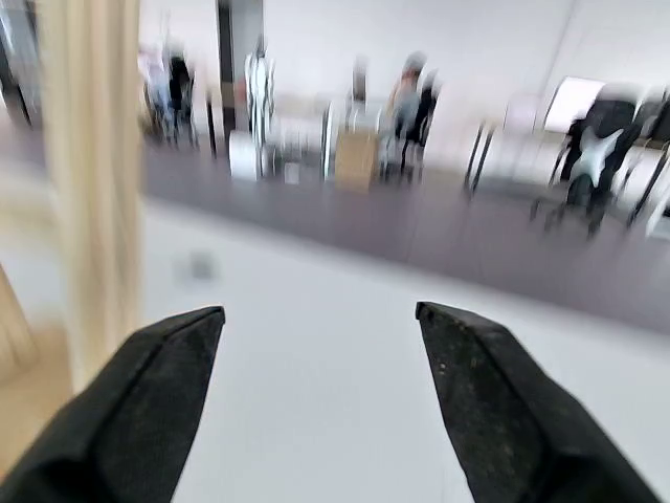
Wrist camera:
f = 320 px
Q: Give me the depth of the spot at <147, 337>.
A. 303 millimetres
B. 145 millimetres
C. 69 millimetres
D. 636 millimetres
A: C
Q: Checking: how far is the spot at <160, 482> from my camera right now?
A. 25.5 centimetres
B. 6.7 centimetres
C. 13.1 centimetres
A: B
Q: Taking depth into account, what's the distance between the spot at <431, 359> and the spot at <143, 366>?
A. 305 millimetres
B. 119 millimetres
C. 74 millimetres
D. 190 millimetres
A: C
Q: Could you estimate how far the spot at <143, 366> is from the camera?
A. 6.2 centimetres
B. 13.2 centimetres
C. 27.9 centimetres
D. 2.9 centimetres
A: A
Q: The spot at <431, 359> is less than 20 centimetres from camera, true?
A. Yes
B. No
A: A
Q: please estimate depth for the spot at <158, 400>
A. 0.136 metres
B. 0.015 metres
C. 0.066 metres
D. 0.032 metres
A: C
